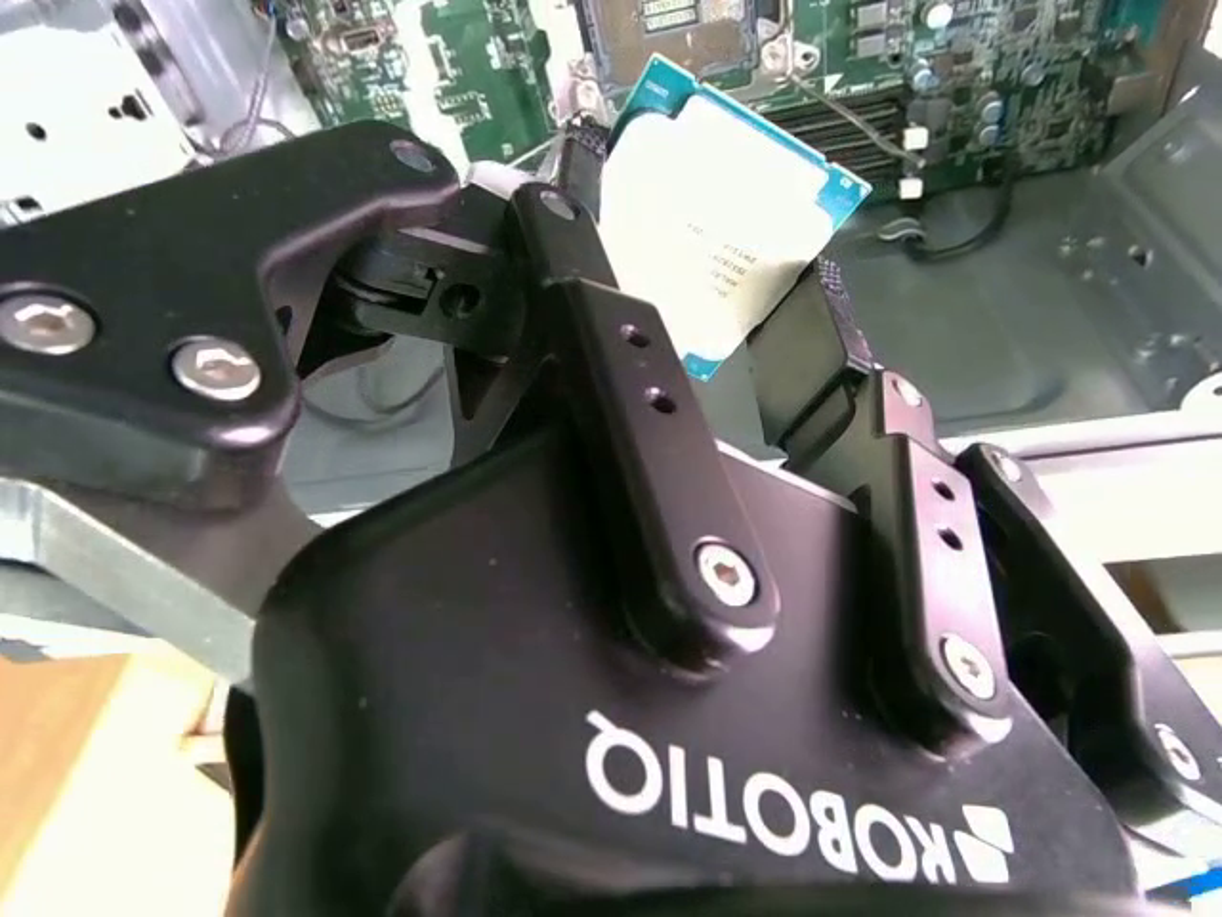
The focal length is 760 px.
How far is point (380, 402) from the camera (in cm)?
29.4
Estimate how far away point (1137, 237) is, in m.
0.239
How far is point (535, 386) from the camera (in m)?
0.086
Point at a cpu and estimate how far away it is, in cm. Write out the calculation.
Pixel: (736, 191)
Opposite edges: (611, 137), (789, 288)
Apparent span = sqrt((789 - 611)^2 + (288 - 137)^2) = 233 px
Real span ≈ 4.1 cm
Distance = focal length * real span / apparent span = 760 * 4.1 / 233 = 13.4 cm
